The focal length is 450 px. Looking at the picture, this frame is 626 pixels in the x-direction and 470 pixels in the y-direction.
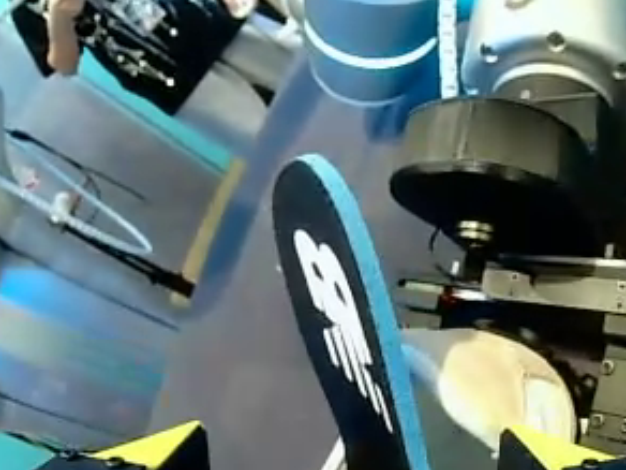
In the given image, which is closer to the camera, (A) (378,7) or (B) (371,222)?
(A) (378,7)

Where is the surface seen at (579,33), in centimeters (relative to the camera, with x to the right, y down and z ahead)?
(11.2, -9.0, 15.7)

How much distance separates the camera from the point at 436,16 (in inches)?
9.72

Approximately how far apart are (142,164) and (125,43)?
1.319m

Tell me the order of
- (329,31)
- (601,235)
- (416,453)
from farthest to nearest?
(329,31) > (601,235) > (416,453)

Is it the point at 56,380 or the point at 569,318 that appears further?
the point at 56,380

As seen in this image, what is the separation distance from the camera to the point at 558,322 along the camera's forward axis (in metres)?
0.160

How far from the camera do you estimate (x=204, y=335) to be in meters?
0.433

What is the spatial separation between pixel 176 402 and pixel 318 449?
20.2 centimetres

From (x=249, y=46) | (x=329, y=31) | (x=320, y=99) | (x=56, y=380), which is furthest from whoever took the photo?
(x=249, y=46)

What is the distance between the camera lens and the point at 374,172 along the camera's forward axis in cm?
37.0

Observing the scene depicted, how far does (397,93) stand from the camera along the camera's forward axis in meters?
0.338

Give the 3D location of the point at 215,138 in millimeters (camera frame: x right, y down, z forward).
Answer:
(-283, -279, 1264)

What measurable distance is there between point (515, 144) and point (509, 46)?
0.086 m

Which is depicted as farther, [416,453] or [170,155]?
[170,155]

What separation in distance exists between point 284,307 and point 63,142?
206.8 cm

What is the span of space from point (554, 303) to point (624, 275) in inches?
1.18

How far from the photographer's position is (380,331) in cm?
9.7

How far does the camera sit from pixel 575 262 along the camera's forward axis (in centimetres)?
15.0

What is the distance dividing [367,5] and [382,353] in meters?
0.210

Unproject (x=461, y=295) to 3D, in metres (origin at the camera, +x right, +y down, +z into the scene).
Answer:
(0.066, 0.026, 0.192)

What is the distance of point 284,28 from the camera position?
1211 mm

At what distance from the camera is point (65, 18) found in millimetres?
873
